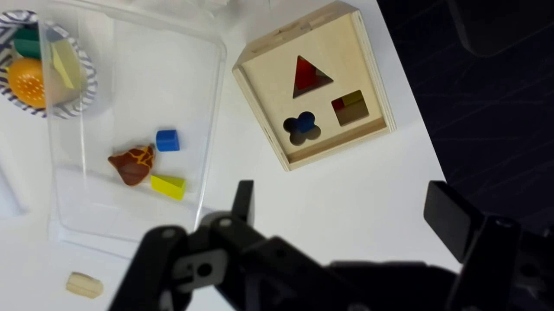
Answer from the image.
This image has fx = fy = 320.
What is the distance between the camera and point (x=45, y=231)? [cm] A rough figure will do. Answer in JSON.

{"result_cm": 62}

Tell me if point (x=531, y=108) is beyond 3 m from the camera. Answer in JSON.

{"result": false}

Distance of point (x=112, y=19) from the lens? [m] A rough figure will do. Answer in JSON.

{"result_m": 0.43}

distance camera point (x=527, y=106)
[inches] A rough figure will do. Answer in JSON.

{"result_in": 48}

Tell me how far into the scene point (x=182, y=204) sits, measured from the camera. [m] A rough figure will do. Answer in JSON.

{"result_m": 0.57}

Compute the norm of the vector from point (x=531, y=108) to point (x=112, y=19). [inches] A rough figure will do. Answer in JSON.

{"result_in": 56}

